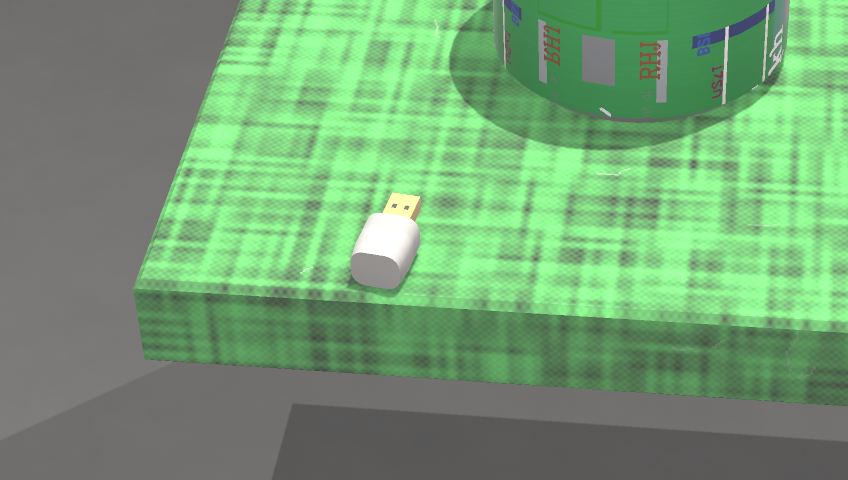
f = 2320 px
<question>How far apart, point to point, are the plug at (387,243) and pixel (33,343)? Tell me briefly.</question>
<answer>1002 mm or so.</answer>
<question>How far apart, point to point, are pixel (651,89) and pixel (771,47)? Tell me briefly.</question>
<answer>41 mm or so.</answer>
<question>How far apart, point to point, are pixel (646,134) and pixel (431,435)? Tell me briefly.</question>
<answer>843 mm or so.</answer>
<question>How far apart, point to point, are pixel (3,180) and pixel (146,447)? Tell me briefly.</question>
<answer>319 mm or so.</answer>
